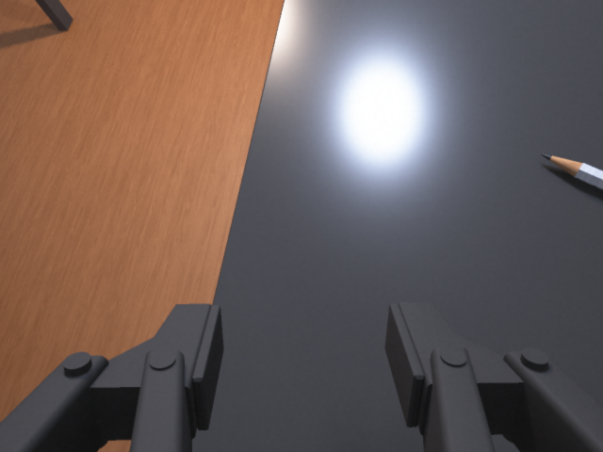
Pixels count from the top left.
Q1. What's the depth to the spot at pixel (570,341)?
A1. The depth is 256 mm.

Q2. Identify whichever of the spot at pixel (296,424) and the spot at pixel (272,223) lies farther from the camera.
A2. The more distant is the spot at pixel (272,223).

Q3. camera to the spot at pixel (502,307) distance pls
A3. 270 mm or so.

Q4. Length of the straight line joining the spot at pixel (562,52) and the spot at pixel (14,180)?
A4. My estimate is 1387 mm.

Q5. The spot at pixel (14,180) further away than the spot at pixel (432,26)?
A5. Yes.

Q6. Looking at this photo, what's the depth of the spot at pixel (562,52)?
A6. I'd estimate 340 mm.

